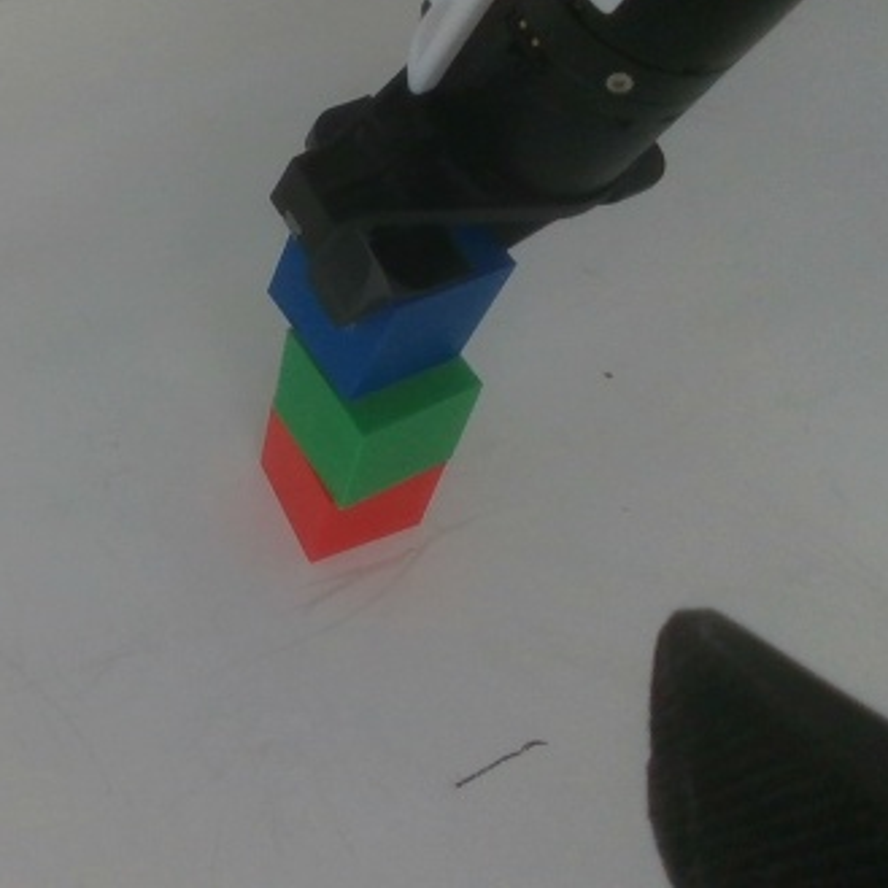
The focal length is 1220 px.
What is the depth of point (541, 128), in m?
0.303
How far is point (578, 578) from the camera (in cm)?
49.4
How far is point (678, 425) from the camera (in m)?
0.539
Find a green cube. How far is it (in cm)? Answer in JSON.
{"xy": [379, 438], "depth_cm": 40.2}
